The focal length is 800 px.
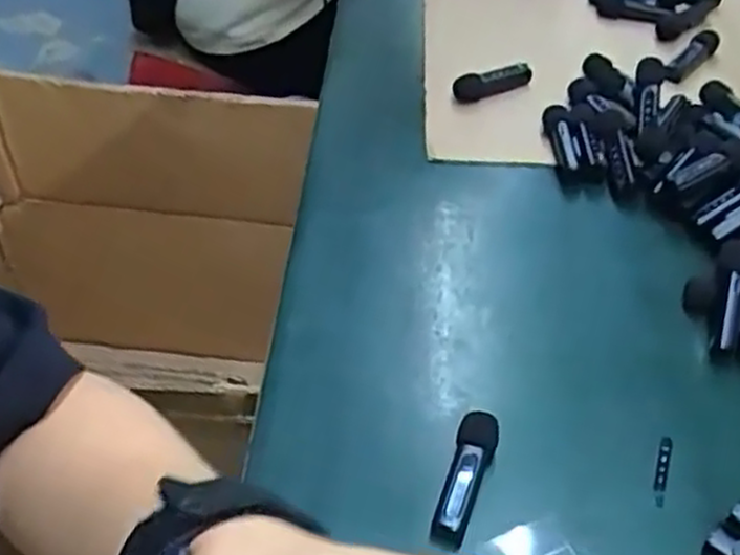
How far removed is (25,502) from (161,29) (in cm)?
89.5

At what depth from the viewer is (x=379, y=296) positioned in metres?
0.470

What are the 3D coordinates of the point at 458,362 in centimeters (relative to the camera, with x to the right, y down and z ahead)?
(5.0, 4.8, 44.4)

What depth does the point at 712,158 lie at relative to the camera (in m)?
0.511

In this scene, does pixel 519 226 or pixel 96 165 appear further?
pixel 96 165

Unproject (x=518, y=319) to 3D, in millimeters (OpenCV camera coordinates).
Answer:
(87, 25, 463)

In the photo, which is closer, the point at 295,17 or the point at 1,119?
the point at 1,119

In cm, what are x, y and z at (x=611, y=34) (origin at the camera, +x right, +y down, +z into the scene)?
(20.8, -21.0, 67.9)

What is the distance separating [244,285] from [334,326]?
465mm

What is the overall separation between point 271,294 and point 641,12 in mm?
470

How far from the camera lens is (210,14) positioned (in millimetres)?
944

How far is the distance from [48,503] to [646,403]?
0.977ft

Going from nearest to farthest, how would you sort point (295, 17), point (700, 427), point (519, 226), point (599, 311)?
point (700, 427), point (599, 311), point (519, 226), point (295, 17)

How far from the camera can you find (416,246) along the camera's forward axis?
19.97 inches

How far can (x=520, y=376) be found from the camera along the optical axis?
17.29 inches

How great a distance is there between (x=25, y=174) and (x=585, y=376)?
63.5 centimetres

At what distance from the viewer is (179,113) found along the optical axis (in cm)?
76.9

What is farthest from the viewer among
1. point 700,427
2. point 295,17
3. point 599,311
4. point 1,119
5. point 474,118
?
point 295,17

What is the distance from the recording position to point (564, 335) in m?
0.455

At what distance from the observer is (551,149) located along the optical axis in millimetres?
556

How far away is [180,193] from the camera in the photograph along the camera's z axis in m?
0.837

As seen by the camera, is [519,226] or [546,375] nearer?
[546,375]

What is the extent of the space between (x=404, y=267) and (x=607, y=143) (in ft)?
0.559
